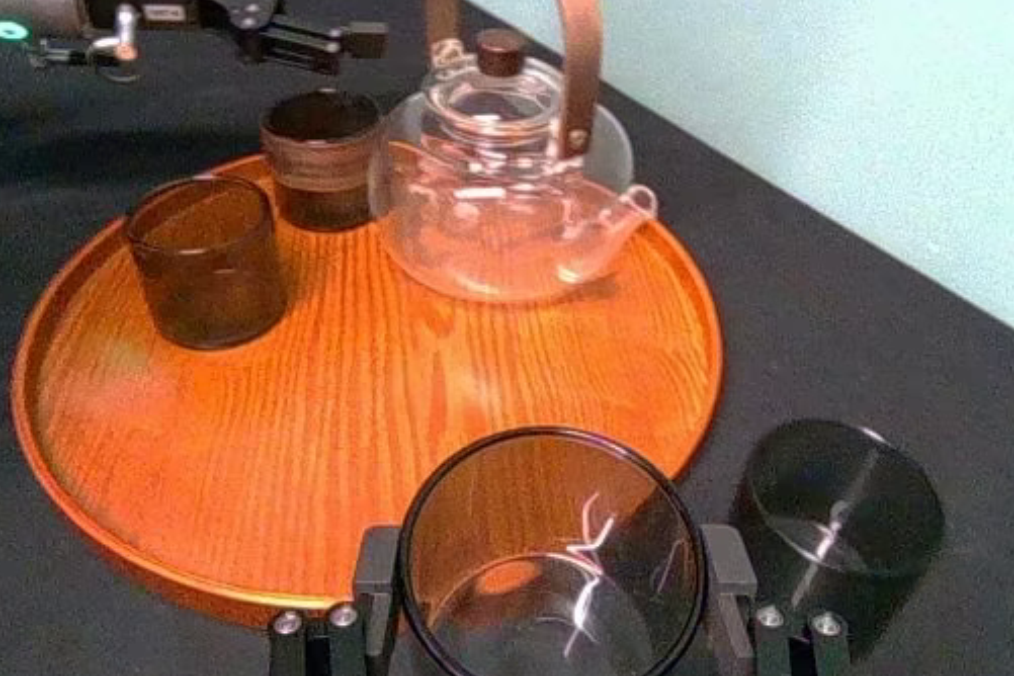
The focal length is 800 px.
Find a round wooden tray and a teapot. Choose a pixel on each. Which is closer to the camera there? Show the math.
Round wooden tray: at (231, 472), depth ≈ 32.8 cm
Teapot: at (507, 199), depth ≈ 37.9 cm
Depths: 32.8 < 37.9
Answer: round wooden tray
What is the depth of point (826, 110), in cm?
49.5
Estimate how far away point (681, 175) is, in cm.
53.7
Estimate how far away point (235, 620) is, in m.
0.278
